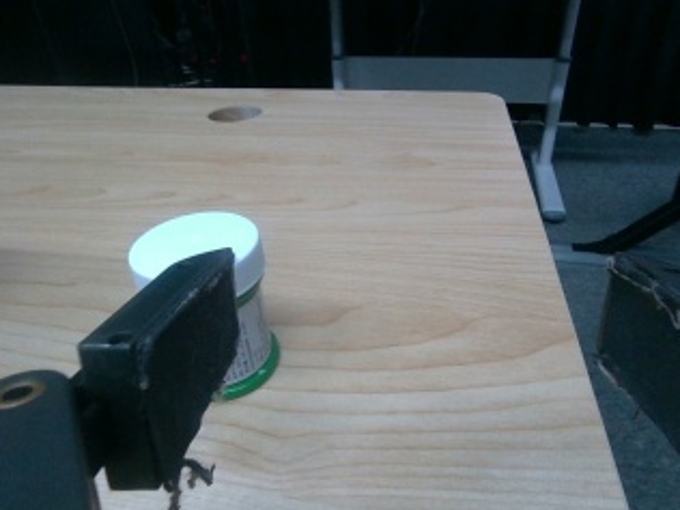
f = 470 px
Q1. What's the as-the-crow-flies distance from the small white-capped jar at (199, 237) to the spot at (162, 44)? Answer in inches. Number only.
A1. 68.6

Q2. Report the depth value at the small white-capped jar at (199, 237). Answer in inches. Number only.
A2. 6.2

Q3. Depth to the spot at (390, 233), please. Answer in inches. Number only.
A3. 10.0

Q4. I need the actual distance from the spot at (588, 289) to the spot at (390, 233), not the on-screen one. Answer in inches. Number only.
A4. 42.3

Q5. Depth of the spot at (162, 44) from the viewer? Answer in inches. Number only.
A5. 64.7

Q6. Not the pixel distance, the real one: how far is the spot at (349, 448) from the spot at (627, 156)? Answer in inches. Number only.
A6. 81.3

